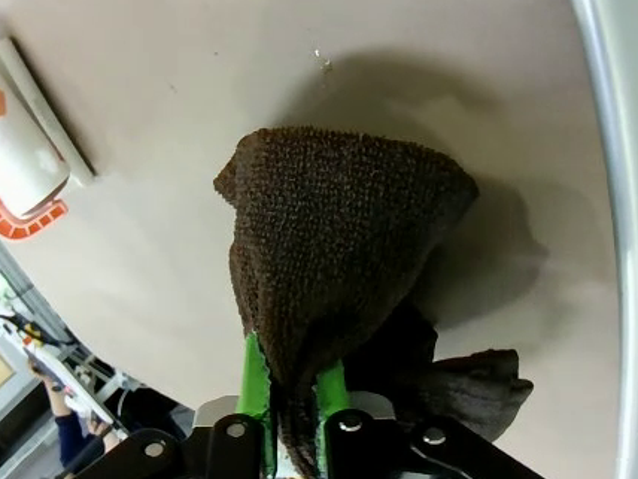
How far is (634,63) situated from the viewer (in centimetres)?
9.1

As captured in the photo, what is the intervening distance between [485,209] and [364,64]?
0.194 ft

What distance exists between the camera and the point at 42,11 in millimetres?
239

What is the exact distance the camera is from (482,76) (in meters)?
0.138

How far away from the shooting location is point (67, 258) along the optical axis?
507 mm

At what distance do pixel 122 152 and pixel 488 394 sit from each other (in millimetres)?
232

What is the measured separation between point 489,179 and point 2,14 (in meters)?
0.288

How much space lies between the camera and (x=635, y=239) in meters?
0.109

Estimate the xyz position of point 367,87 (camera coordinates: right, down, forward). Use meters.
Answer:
(0.015, -0.047, 0.163)

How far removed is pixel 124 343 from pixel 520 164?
54.2 cm

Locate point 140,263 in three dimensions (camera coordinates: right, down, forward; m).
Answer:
(-0.129, 0.018, 0.380)

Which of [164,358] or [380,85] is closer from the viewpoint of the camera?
[380,85]

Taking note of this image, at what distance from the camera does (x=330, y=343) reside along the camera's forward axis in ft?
0.401

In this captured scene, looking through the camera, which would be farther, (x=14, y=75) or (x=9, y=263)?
(x=9, y=263)

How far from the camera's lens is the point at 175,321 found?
42.0cm

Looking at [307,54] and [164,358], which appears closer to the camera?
[307,54]

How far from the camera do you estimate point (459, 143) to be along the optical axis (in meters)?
0.157
